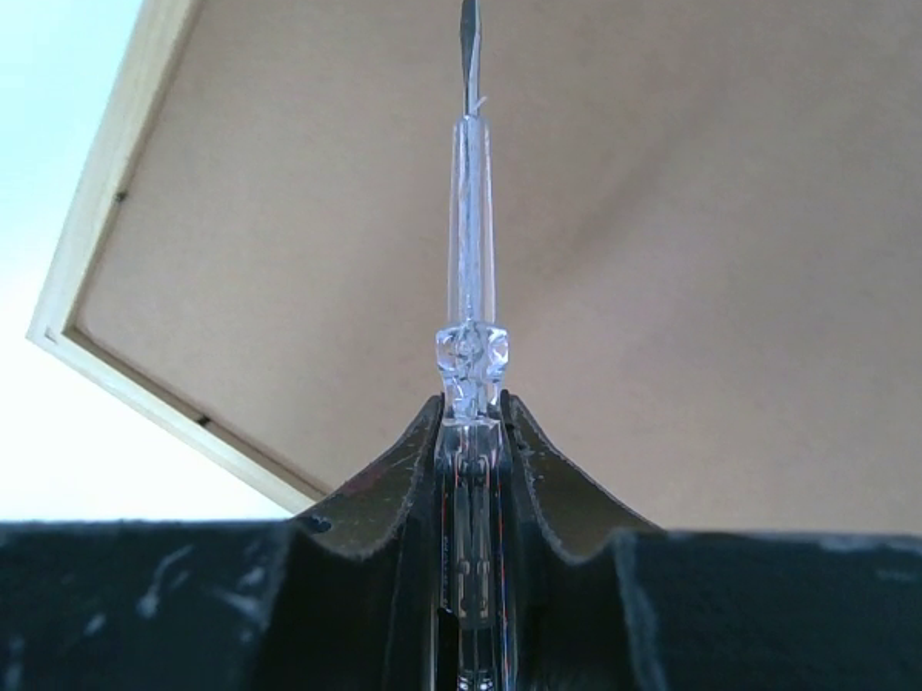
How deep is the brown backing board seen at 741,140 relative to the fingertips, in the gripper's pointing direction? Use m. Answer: 0.095 meters from the fingertips.
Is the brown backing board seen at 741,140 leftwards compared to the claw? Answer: no
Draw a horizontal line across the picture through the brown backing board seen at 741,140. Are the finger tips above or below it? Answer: In the picture, the finger tips are below the brown backing board seen at 741,140.
